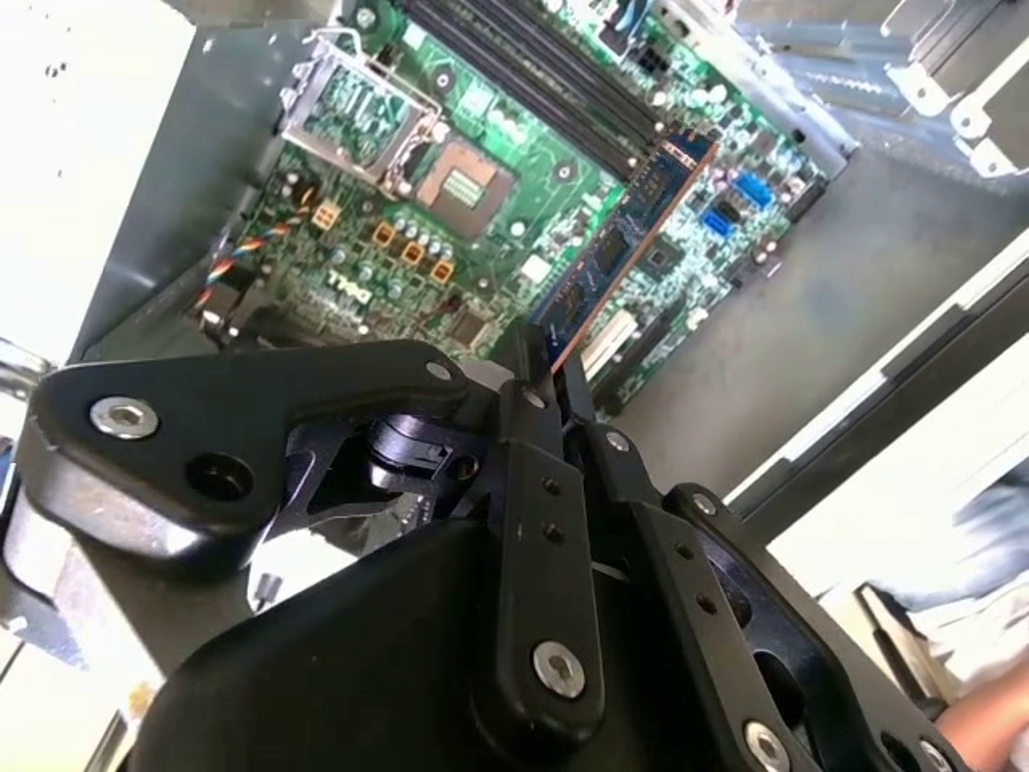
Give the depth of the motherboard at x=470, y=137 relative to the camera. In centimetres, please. 32.4 centimetres
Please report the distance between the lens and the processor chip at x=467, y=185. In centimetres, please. 33.5 centimetres
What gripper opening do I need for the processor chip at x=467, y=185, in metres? 0.041 metres
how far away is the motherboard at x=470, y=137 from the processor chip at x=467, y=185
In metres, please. 0.024 metres
